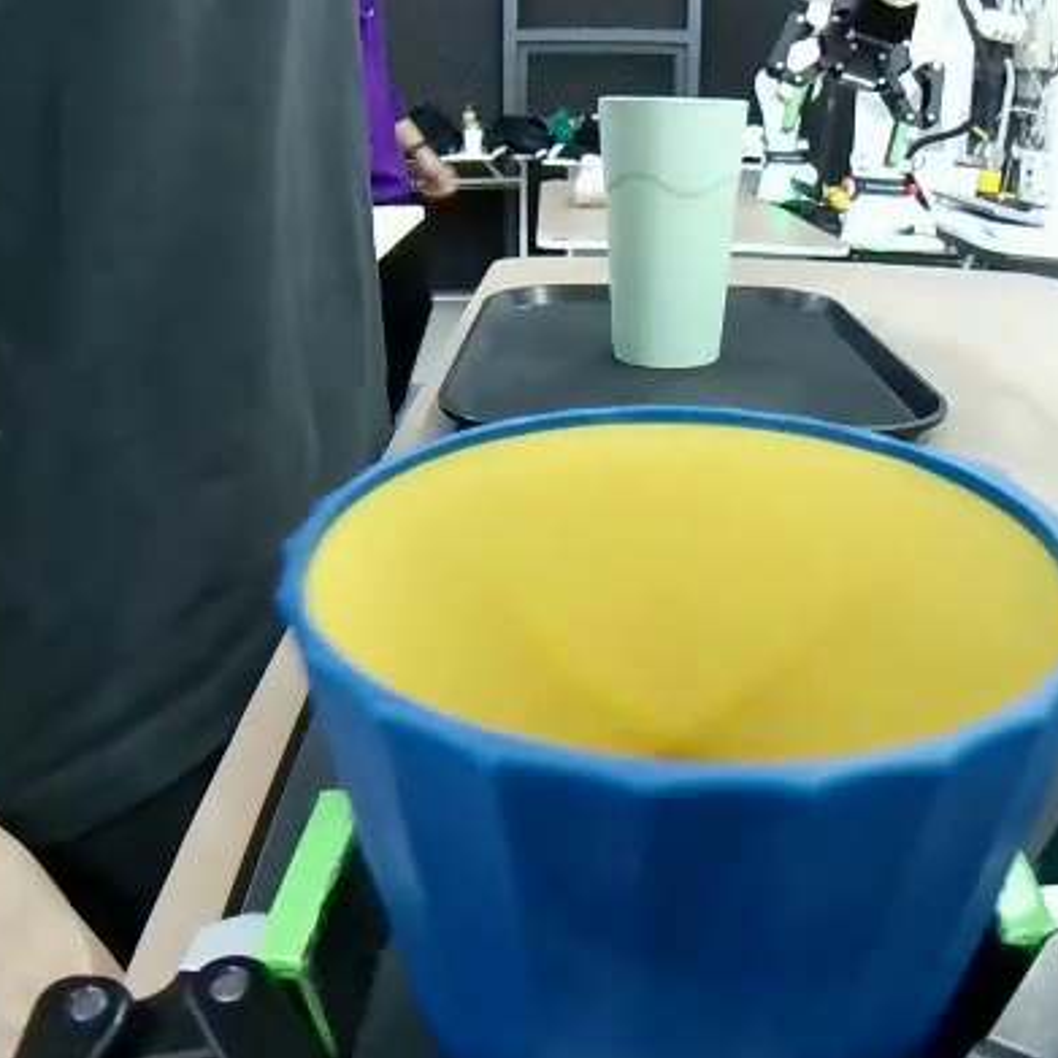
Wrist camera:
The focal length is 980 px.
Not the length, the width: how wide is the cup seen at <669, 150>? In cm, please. Roughly 7.1 centimeters.
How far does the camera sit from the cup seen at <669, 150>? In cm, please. Around 51.5 centimeters.
